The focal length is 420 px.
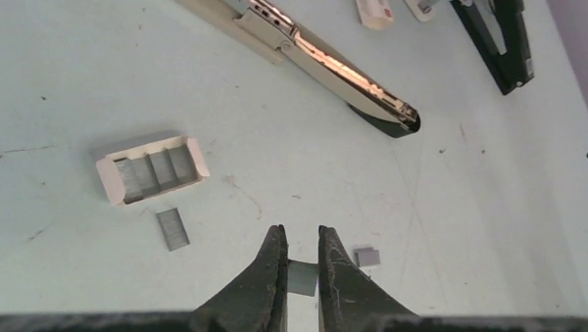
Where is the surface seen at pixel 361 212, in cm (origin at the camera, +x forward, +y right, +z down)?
(36.1, 5.8, 4.0)

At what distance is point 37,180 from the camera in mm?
250

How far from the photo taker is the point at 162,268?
269mm

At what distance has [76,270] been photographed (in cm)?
24.6

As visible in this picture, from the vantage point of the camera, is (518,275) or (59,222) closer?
(59,222)

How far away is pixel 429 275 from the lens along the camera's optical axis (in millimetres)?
379

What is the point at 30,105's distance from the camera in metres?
0.260

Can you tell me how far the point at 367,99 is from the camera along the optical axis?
1.201ft

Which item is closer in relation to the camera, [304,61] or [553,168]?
[304,61]

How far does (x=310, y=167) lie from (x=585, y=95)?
0.575 metres

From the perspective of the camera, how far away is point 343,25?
0.413m

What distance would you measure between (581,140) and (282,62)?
1.610 feet

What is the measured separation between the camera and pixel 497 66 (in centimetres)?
51.4

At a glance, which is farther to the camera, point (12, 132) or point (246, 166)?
point (246, 166)

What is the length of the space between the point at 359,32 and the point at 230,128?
183 mm

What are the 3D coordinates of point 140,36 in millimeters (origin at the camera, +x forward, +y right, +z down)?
(307, -109, -92)

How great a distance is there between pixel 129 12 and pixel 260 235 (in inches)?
7.29
